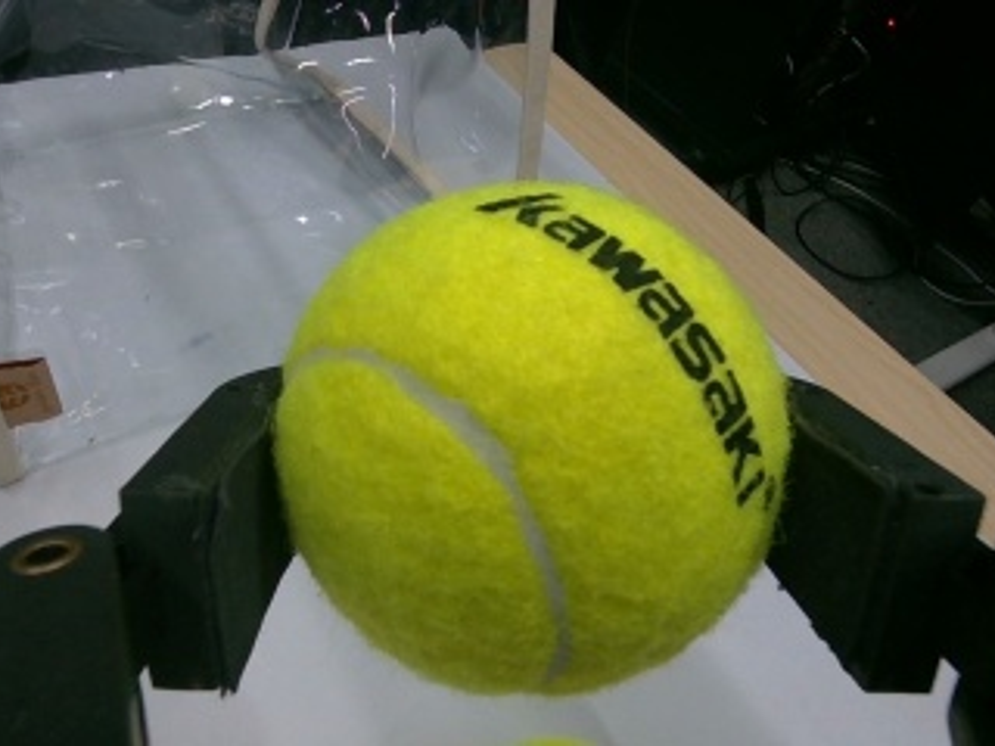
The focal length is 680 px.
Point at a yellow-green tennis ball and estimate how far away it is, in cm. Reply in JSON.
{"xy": [536, 424], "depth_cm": 6.5}
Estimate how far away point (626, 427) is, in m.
0.065
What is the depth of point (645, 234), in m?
0.076
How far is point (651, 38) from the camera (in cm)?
144.3
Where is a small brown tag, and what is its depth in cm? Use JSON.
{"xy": [23, 377], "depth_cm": 22.5}
